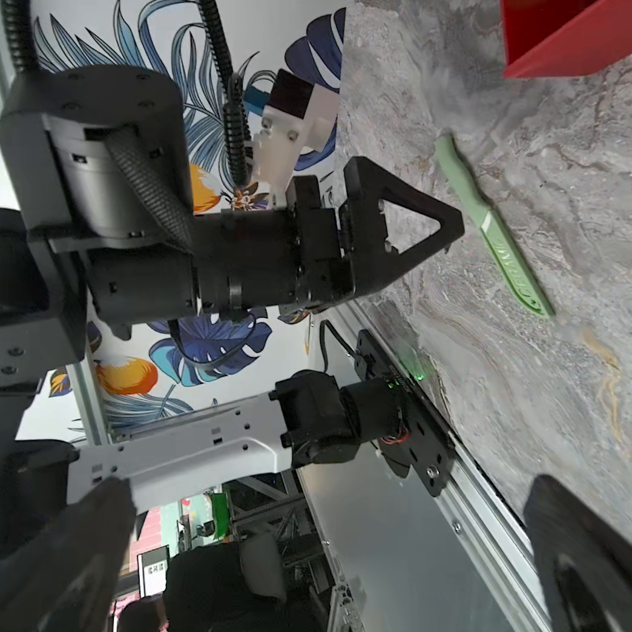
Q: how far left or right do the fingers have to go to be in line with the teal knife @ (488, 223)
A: right: 12.2 cm
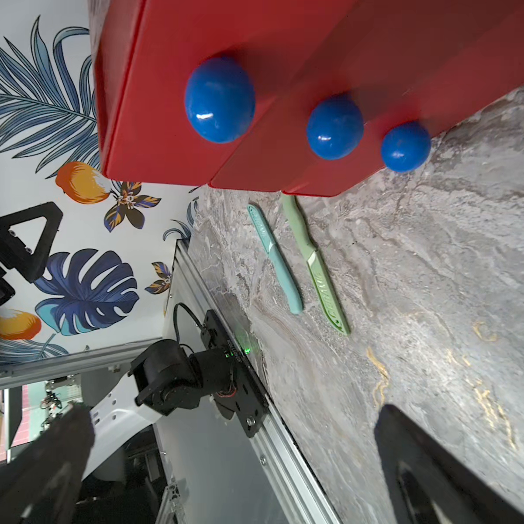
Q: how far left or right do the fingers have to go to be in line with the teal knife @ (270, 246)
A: right: 4.2 cm
